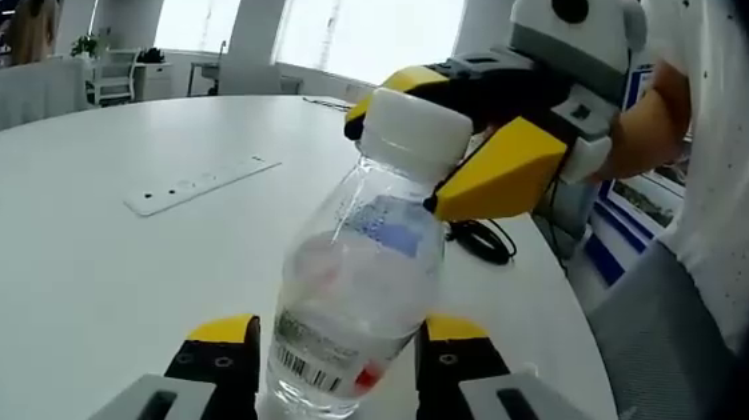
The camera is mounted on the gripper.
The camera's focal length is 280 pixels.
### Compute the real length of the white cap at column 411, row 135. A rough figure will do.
3 cm.

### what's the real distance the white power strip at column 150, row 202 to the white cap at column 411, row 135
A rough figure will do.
32 cm.

